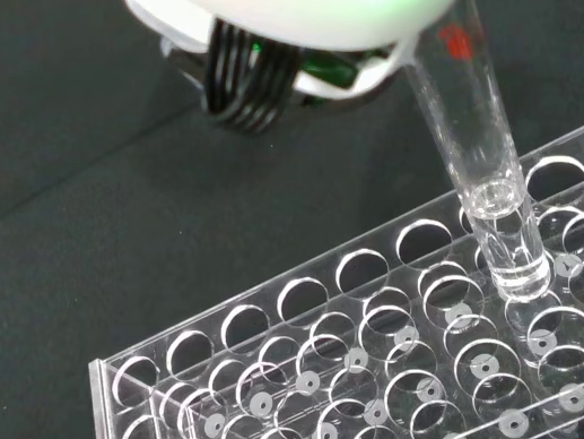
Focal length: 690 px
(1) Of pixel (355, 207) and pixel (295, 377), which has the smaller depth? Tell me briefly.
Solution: Of pixel (355, 207) and pixel (295, 377), nearest the camera position is pixel (295, 377).
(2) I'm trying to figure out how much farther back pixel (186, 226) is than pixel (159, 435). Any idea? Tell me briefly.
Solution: The range offset of pixel (186, 226) beyond pixel (159, 435) is 10.5 centimetres.
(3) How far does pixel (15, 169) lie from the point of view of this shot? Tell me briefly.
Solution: From where the picture was taken, pixel (15, 169) is about 46.2 centimetres away.
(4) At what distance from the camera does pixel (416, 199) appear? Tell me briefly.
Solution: From the viewpoint of this photo, pixel (416, 199) is 32.8 centimetres away.
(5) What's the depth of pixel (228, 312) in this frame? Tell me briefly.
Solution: Pixel (228, 312) is at a depth of 25.7 centimetres.
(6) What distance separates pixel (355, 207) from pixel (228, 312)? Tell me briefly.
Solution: Pixel (355, 207) and pixel (228, 312) are 10.8 centimetres apart.
